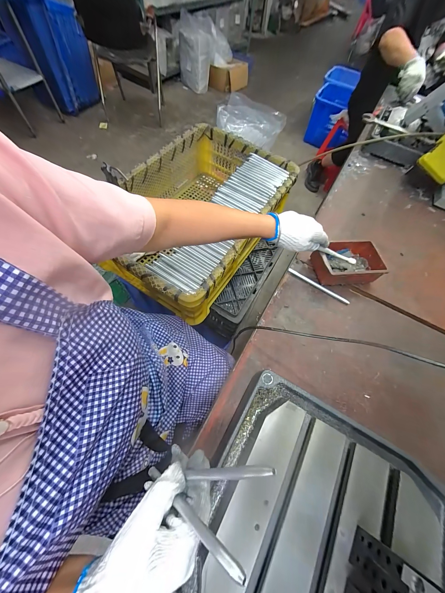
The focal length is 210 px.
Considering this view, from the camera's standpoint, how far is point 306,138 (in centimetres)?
207.3

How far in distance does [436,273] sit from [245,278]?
492 mm

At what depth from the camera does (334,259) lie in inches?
19.21

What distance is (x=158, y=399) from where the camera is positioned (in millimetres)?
356

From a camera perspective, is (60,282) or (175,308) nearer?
(60,282)

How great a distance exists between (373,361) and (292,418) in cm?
23.3

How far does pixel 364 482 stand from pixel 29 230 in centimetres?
44.2

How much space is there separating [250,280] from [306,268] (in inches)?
9.00

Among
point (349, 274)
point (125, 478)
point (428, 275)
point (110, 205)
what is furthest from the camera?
point (428, 275)

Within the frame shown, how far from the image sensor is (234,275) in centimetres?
71.0

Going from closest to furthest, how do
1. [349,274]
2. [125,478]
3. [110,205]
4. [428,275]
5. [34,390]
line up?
1. [34,390]
2. [110,205]
3. [125,478]
4. [349,274]
5. [428,275]

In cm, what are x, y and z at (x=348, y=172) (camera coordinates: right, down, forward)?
(41.7, -41.0, 69.2)

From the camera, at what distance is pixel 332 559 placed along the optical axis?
0.23 meters

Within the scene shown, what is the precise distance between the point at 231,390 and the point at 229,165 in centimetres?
81.5

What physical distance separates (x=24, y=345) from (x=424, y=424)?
58.5 cm

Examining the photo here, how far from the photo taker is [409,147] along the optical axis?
2.289ft

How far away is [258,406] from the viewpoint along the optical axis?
32.6 centimetres

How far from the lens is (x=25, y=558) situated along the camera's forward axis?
0.17 m

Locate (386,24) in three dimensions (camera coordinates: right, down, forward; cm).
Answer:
(79.2, -131.3, 101.0)

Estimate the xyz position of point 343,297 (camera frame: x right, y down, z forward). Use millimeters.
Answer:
(271, 2, 471)

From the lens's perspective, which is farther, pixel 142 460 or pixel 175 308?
pixel 175 308

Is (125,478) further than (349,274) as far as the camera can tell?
No

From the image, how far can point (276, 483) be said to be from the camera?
10.20 inches
